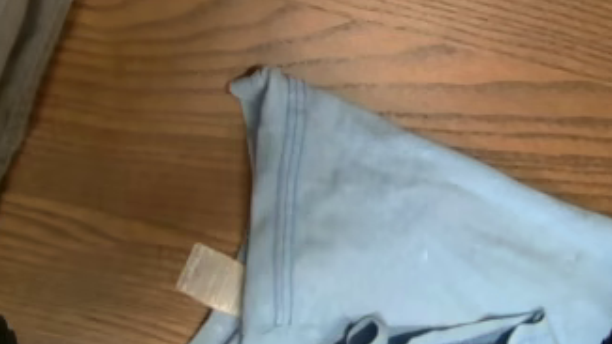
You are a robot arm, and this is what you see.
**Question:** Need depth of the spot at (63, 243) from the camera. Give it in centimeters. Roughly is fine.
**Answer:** about 31 cm

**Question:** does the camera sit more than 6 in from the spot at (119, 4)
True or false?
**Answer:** true

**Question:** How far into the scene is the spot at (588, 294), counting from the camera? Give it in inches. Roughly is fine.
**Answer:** about 13 in

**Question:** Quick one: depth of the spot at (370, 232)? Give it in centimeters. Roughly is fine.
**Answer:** about 32 cm

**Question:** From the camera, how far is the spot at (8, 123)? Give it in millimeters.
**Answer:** about 253 mm

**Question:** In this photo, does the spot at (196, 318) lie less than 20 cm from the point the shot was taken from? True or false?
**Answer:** false

